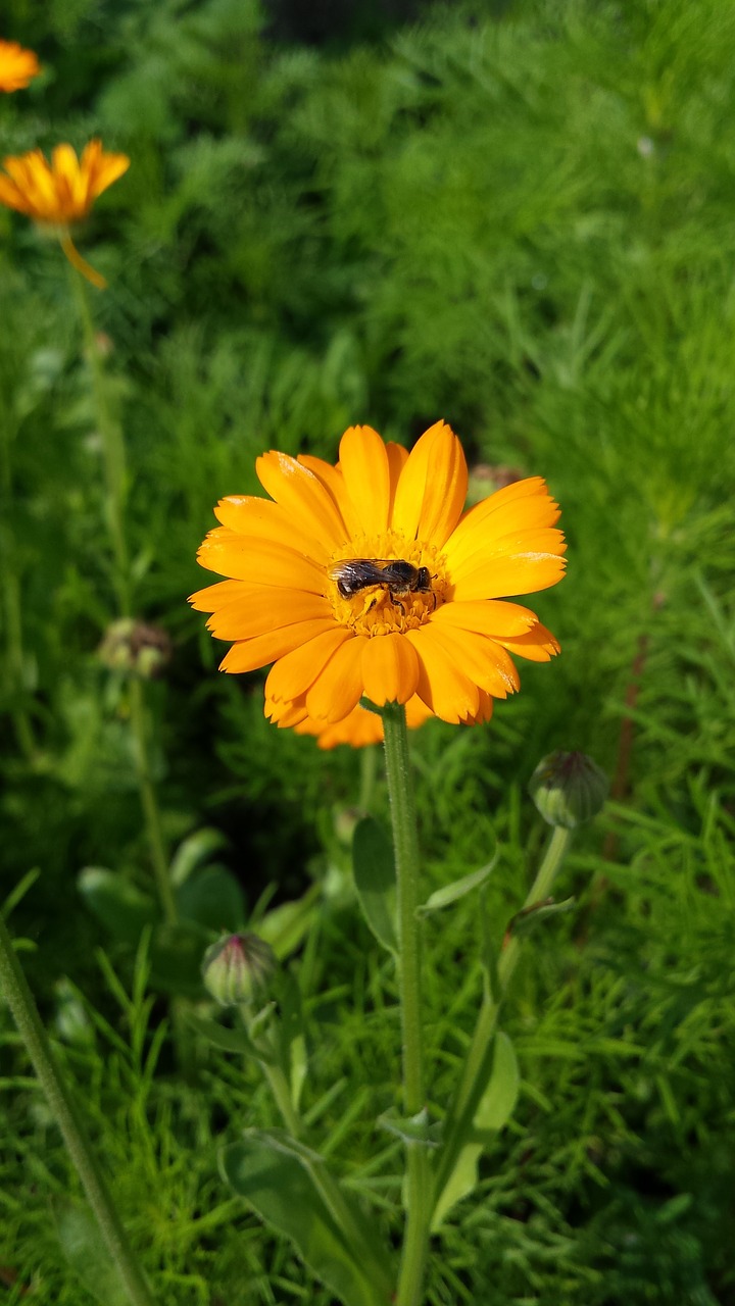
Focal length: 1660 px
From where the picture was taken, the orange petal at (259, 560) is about 22.9 centimeters away.
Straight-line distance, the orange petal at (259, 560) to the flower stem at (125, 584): 15.2 centimeters.
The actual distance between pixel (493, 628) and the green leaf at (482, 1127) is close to 8.8 centimeters.
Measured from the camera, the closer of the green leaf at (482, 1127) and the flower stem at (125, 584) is the green leaf.
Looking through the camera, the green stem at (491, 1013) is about 24.8 centimeters away.
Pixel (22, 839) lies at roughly 40.2 centimeters from the camera.
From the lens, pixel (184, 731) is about 44.1 centimeters away.
